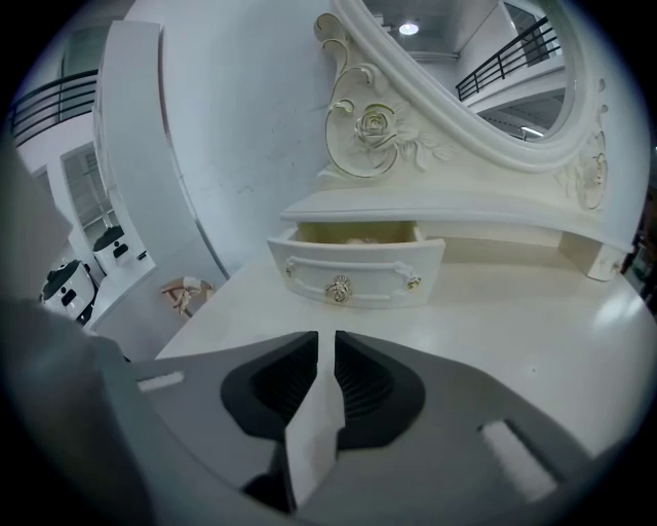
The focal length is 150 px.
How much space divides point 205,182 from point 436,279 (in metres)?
0.709

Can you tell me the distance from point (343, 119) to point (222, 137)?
1.245 feet

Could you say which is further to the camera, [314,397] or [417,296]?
[417,296]

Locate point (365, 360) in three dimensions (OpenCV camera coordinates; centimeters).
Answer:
(2.0, 5.4, 7.5)

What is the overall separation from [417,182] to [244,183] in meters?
0.437

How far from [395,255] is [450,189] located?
196 millimetres

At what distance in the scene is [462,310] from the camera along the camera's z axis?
13.2 cm

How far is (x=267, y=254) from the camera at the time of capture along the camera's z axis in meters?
0.310

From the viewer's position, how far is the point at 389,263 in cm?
12.5

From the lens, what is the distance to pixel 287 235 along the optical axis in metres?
0.184

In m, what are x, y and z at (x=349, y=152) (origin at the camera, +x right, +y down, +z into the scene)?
(0.033, -0.181, 0.229)

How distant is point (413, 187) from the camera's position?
0.720 feet

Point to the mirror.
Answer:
(482,62)

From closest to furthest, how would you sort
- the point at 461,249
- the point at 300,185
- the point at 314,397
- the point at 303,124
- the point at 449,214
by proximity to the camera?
the point at 314,397 < the point at 449,214 < the point at 461,249 < the point at 303,124 < the point at 300,185

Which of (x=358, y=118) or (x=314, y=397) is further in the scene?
(x=358, y=118)

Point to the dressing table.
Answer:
[513, 338]

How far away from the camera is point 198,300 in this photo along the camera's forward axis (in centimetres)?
50.5

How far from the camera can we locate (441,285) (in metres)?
0.167

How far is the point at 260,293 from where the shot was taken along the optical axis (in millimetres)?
213
